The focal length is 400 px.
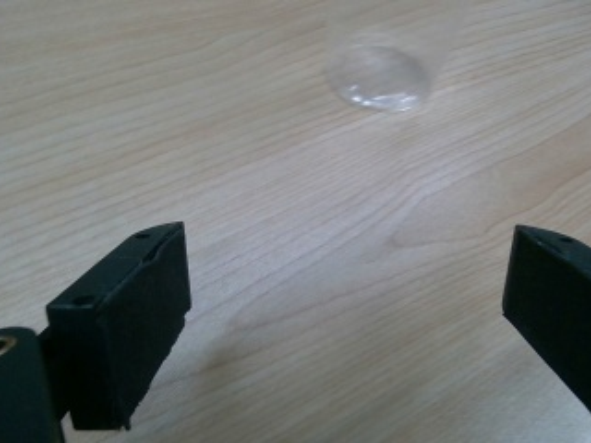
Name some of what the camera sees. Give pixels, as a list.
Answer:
- clear plastic cup (377, 78)

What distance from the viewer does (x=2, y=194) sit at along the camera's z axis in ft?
0.460

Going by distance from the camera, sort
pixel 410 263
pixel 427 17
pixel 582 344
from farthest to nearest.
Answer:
pixel 427 17, pixel 410 263, pixel 582 344

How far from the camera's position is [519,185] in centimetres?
15.1

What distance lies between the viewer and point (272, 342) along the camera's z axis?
116mm

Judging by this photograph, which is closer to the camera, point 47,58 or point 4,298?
point 4,298

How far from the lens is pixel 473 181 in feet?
0.494

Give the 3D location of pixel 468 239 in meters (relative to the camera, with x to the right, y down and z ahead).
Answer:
(0.060, 0.006, 0.137)

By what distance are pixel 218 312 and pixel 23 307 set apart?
5.7 cm

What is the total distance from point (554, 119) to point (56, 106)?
210mm

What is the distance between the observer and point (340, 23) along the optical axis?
202 millimetres

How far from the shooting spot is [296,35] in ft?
0.638

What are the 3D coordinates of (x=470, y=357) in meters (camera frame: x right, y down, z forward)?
(0.051, 0.040, 0.116)

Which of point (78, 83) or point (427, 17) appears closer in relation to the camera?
point (78, 83)

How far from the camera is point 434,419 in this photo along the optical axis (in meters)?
0.107

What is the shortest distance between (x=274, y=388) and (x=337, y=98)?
0.390 ft

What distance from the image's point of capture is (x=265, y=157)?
0.153 m
